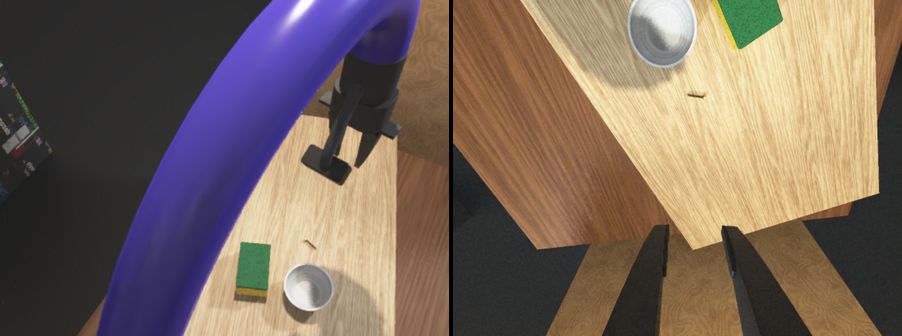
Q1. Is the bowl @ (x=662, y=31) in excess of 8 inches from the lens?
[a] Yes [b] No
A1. [a] Yes

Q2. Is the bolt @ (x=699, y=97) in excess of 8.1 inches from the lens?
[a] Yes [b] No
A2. [a] Yes

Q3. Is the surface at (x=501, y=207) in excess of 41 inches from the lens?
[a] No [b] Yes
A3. [b] Yes

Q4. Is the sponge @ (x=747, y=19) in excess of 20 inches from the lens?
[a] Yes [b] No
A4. [b] No

